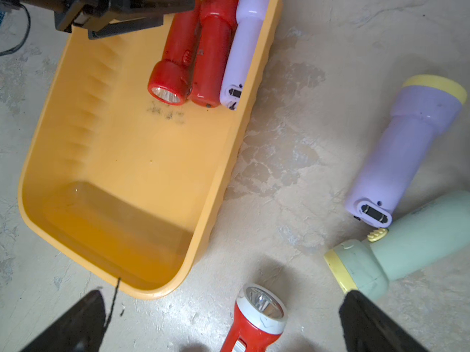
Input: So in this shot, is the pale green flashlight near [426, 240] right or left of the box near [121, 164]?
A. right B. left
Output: A
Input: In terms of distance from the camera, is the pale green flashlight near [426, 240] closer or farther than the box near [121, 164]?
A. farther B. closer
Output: B
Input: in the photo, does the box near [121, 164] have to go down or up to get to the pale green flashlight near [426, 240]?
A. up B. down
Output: B
